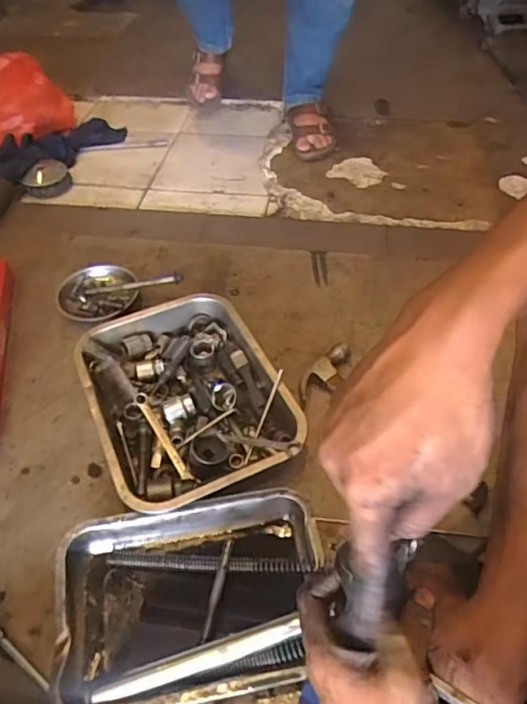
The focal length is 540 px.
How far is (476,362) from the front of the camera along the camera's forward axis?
0.779 feet

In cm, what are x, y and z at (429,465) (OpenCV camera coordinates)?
(7.3, 5.0, 23.6)

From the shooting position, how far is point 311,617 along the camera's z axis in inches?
13.31

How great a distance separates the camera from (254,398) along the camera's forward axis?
2.760 ft

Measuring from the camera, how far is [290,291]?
1046 mm

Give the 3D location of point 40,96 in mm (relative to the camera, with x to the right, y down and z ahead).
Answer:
(-691, -789, 1665)

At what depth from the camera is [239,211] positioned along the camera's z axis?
1315mm

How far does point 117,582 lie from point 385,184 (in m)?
1.100

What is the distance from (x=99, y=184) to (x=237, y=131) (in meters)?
0.508

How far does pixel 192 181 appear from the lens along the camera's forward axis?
1.428 m

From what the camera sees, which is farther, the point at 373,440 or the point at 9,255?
the point at 9,255

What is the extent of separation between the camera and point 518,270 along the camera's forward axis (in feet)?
0.808

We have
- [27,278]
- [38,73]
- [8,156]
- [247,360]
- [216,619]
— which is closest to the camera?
[216,619]

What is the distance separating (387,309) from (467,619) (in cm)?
60.2

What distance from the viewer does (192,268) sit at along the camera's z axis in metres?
1.131

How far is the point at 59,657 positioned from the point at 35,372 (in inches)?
19.02

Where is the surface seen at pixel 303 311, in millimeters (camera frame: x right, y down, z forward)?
(76, -76, 1011)

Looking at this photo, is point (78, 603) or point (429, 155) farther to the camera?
point (429, 155)

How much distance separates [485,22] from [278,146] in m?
1.534

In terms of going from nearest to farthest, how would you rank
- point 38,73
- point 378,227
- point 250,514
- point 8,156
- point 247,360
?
point 250,514 < point 247,360 < point 378,227 < point 8,156 < point 38,73

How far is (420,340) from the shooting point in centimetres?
24.4

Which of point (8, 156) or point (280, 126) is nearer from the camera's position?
point (8, 156)

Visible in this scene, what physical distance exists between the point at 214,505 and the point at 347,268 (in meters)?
0.601
